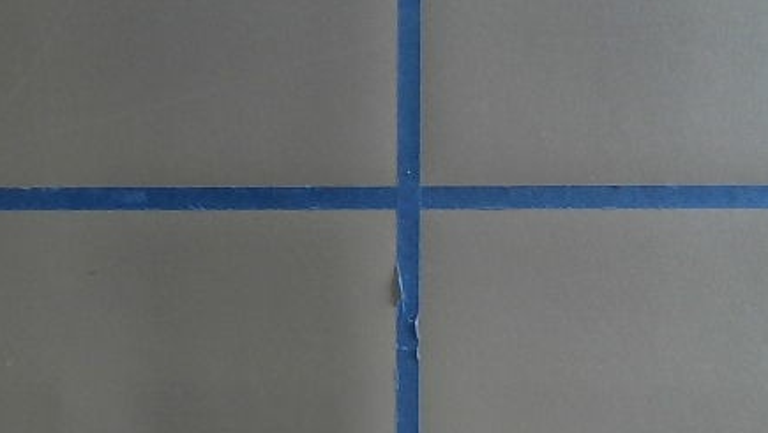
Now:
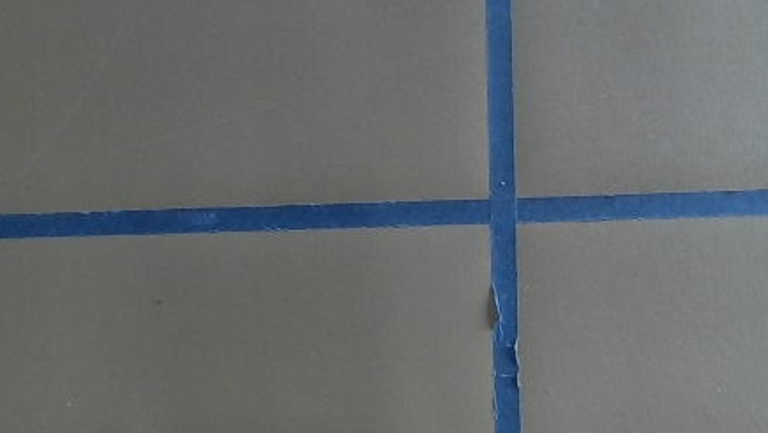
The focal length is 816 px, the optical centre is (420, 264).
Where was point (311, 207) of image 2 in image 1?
[233, 189]
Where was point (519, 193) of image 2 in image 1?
[423, 182]
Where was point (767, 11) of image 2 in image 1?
[655, 20]
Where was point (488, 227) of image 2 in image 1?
[394, 212]
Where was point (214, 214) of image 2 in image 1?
[143, 193]
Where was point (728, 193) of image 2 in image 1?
[613, 187]
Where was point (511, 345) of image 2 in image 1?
[412, 321]
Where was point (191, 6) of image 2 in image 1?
out of view
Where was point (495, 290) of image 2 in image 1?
[398, 270]
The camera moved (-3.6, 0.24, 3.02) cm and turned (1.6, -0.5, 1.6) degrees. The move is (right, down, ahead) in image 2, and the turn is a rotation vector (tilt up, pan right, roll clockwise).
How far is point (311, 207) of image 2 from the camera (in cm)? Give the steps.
In image 1: (233, 189)
Lens distortion: small
Corrected for the turn = (233, 189) rotated by (-1.6, 0.5, -1.6) degrees = (239, 217)
Disparity in x = 239 - 311 = -72 px
Pixels from centre = 239 - 420 = -181 px
Depth = (focal length * move right - pixels from centre * move ahead) / disparity = (816 * (-3.6) - (-181) * 3.02) / (-72) = (-2937.6 - (-546.62)) / (-72) = -2390.98 / (-72) = 33.2 cm
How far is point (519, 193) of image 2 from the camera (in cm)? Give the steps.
In image 1: (423, 182)
Lens distortion: small
Corrected for the turn = (423, 182) rotated by (-1.6, 0.5, -1.6) degrees = (428, 205)
Disparity in x = 428 - 519 = -91 px
Pixels from centre = 428 - 420 = 8 px
Depth = (focal length * move right - pixels from centre * move ahead) / disparity = (816 * (-3.6) - 8 * 3.02) / (-91) = (-2937.6 - 24.16) / (-91) = -2961.76 / (-91) = 32.5 cm
